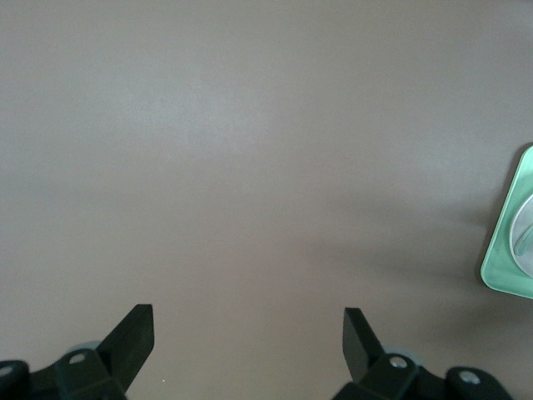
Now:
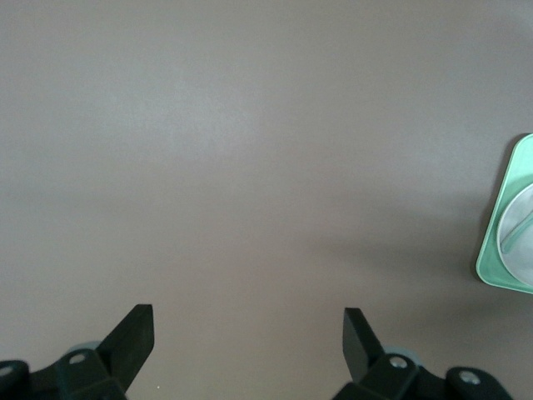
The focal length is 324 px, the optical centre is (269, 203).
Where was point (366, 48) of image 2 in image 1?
[380, 54]
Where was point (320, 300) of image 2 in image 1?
[326, 300]
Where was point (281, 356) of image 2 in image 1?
[286, 354]
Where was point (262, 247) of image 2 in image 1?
[271, 246]
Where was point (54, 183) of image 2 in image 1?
[68, 177]
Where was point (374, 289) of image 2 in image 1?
[379, 290]
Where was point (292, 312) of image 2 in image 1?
[298, 311]
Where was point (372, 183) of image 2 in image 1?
[381, 186]
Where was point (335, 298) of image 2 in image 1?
[341, 298]
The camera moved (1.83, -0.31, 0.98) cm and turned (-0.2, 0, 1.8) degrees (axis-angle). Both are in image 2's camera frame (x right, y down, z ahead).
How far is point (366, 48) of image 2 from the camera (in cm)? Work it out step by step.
Match in image 1: (380, 54)
Lens distortion: small
Corrected for the turn = (380, 54) rotated by (0.2, 0, -1.8) degrees = (375, 49)
Disparity in x = 375 − 366 = 9 px, too small to triangulate
Depth ≈ 52.5 cm
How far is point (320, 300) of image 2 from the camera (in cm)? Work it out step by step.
Match in image 1: (326, 300)
Lens distortion: small
Corrected for the turn = (326, 300) rotated by (0.2, 0, -1.8) degrees = (329, 297)
Disparity in x = 329 − 320 = 9 px, too small to triangulate
Depth ≈ 59.4 cm
